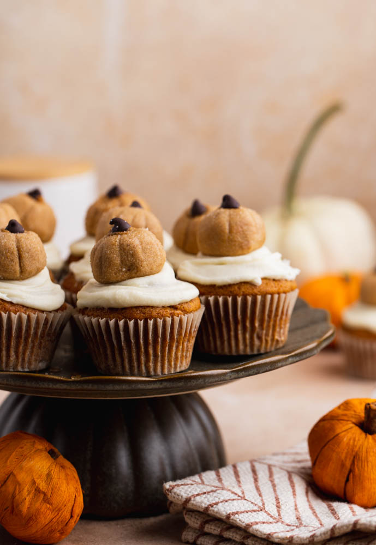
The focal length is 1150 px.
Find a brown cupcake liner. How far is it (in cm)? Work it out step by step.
Location: (140, 344)
Endpoints: (88, 344), (194, 343)
Apparent size = √((194 − 88)² + (344 − 343)²) = 106 px
Real size ≈ 5.4 cm
Distance from the camera = focal length × real size ÷ apparent size = 1150 × 5.4 ÷ 106 = 58.6 cm
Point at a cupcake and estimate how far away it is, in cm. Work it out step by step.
Location: (239, 283)
Endpoints: (224, 196), (252, 353)
Apparent size = √((252 − 224)² + (353 − 196)²) = 159 px
Real size ≈ 8.6 cm
Distance from the camera = focal length × real size ÷ apparent size = 1150 × 8.6 ÷ 159 = 62.2 cm
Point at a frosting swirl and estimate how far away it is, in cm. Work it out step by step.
Location: (138, 291)
Endpoints: (77, 297), (195, 287)
Apparent size = √((195 − 77)² + (297 − 287)²) = 118 px
Real size ≈ 6.0 cm
Distance from the camera = focal length × real size ÷ apparent size = 1150 × 6.0 ÷ 118 = 58.5 cm
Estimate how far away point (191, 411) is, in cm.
65.5
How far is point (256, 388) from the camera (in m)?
0.88
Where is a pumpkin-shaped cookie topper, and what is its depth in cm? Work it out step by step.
Location: (126, 254)
Endpoints: (91, 261), (162, 246)
Apparent size = √((162 − 91)² + (261 − 246)²) = 73 px
Real size ≈ 3.6 cm
Distance from the camera = focal length × real size ÷ apparent size = 1150 × 3.6 ÷ 73 = 56.7 cm
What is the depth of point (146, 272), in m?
0.58
